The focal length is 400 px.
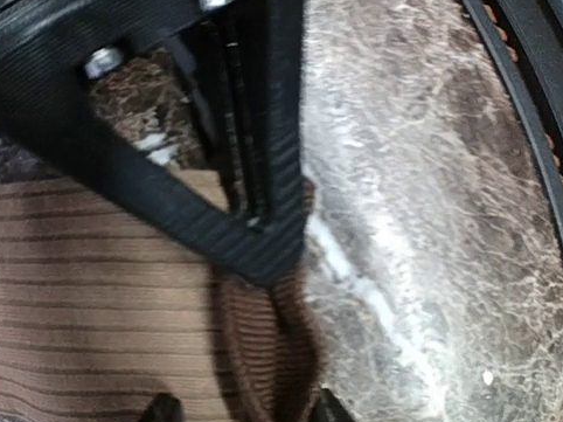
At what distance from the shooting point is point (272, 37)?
0.065m

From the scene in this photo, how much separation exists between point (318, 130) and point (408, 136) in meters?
0.027

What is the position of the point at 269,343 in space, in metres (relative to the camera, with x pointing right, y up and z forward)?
(-0.003, -0.036, 0.104)

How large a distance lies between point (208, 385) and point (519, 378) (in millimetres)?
102

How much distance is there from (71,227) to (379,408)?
103mm

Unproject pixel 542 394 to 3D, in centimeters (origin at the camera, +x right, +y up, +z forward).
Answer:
(9.5, -6.5, 11.4)

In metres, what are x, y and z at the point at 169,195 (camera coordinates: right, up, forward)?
(-0.019, 0.003, 0.066)

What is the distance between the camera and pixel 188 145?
4.25 inches

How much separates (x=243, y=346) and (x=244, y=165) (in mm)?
49

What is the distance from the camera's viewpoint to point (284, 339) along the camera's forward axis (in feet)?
0.343

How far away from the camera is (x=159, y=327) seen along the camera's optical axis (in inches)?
3.96

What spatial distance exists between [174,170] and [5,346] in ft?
0.248

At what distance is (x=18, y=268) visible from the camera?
3.83 inches

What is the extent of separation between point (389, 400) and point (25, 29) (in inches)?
4.85

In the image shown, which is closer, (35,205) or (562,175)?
(35,205)

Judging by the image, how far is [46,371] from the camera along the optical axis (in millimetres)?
97

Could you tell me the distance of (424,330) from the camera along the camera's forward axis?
0.111 m

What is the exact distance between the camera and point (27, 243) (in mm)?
98

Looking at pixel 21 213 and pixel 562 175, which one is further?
pixel 562 175

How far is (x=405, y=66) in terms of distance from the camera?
11.6cm
